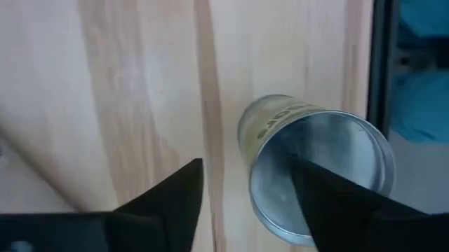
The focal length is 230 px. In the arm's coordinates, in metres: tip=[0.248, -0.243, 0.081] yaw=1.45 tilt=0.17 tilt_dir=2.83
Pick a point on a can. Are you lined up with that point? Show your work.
Can: at (287, 127)
Spot straight below the gripper: (247, 167)
Gap right in the picture ≈ 0.020 m
Gap up in the picture ≈ 0.019 m
Picture right, in the arm's axes = (cos(yaw), sin(yaw)) = (cos(1.45), sin(1.45)) = (0.121, 0.993)
Picture up, in the arm's axes = (-sin(yaw), cos(yaw)) = (-0.993, 0.121)
Move = gap right × picture right + gap up × picture up = 0.020 × (0.121, 0.993) + 0.019 × (-0.993, 0.121) = (-0.016, 0.022) m
Goal = tip + move = (0.248, -0.243) + (-0.016, 0.022) = (0.232, -0.221) m
Length of the move = √((-0.016)² + 0.022²) = 0.027 m
Lined up (within 0.02 m)? 0.027 ≥ 0.02, so no
